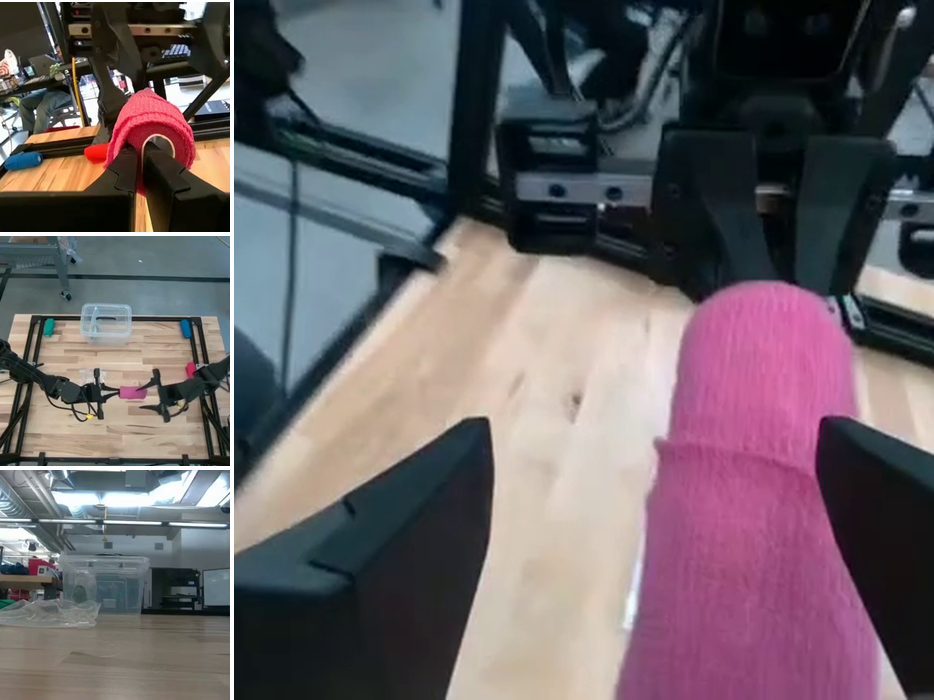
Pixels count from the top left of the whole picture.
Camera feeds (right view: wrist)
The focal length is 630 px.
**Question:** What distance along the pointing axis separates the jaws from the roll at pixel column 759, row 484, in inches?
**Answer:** 0.3 in

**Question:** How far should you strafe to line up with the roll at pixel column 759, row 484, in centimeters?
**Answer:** Right by 2.1 cm

